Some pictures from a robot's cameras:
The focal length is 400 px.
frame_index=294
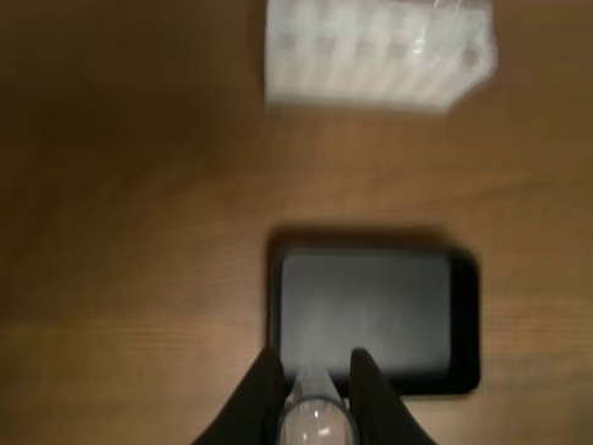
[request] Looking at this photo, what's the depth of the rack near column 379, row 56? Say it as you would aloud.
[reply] Three hundred ten millimetres.
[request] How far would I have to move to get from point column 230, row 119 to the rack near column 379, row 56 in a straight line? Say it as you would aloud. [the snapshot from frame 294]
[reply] One hundred fifty-one millimetres.
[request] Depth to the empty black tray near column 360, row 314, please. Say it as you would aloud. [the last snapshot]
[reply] Three hundred seventy-five millimetres.
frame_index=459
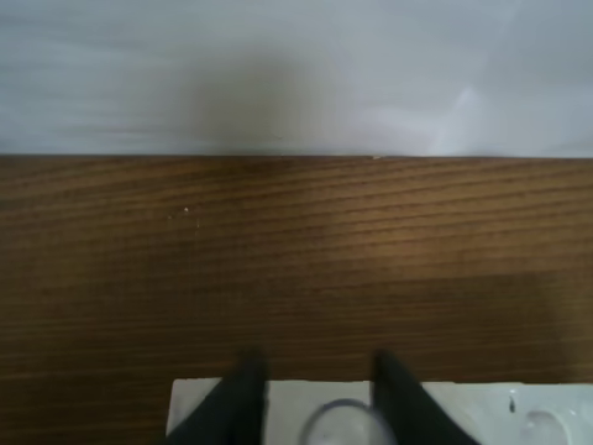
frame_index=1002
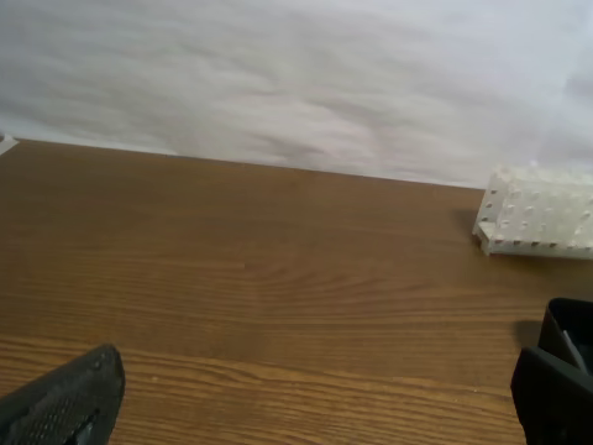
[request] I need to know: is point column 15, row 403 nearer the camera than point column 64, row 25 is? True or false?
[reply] True.
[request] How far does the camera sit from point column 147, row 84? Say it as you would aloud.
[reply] Five hundred ninety-two millimetres.
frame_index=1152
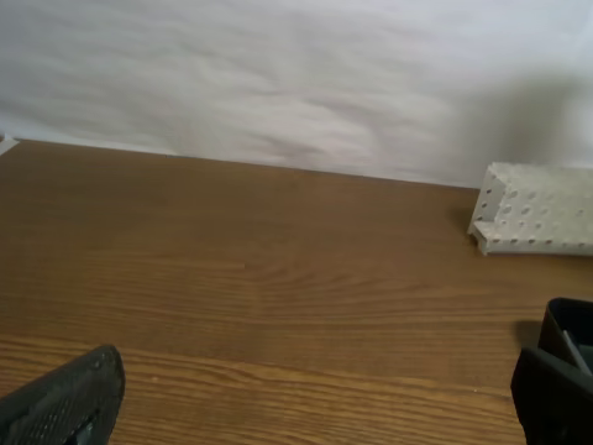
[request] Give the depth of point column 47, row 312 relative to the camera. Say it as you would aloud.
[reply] Three hundred forty-two millimetres.
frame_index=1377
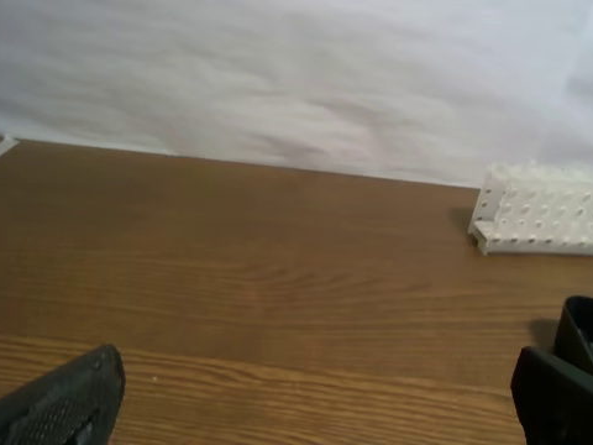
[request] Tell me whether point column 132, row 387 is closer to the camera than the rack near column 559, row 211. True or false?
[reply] True.
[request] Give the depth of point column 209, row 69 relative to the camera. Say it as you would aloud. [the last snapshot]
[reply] Five hundred seventy-two millimetres.
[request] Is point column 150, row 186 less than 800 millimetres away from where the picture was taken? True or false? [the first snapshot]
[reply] True.
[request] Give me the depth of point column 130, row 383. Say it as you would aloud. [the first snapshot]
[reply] Three hundred fifty-seven millimetres.
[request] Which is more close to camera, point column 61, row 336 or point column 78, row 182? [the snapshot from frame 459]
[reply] Point column 61, row 336.
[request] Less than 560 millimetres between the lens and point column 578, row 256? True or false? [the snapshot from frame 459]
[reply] True.
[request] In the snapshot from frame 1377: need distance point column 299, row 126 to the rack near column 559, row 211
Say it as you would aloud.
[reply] Three hundred fifty-nine millimetres.
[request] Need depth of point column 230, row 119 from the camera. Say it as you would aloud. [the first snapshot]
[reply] Three hundred eighty-four millimetres.
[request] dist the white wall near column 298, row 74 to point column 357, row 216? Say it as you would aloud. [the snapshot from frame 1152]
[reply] Two hundred nineteen millimetres.
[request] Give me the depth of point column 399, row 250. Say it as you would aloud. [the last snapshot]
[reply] Four hundred fifty-two millimetres.
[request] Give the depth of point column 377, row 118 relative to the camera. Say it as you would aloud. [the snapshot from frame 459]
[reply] Two hundred twenty-two millimetres.
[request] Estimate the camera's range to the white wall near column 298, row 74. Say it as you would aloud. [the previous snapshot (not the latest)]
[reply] Five hundred sixty-one millimetres.
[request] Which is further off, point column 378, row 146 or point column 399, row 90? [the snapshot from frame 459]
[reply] Point column 378, row 146.
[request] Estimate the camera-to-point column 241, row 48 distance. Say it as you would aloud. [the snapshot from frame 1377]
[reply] Five hundred fifty-two millimetres.
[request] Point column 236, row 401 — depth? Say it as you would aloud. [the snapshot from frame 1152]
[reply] Two hundred seventy-nine millimetres.
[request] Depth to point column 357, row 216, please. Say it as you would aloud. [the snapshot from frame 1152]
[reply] Five hundred twelve millimetres.
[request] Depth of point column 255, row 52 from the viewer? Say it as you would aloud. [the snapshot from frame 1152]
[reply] Five hundred fifty-three millimetres.
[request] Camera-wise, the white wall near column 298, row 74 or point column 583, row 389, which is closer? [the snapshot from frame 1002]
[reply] Point column 583, row 389.
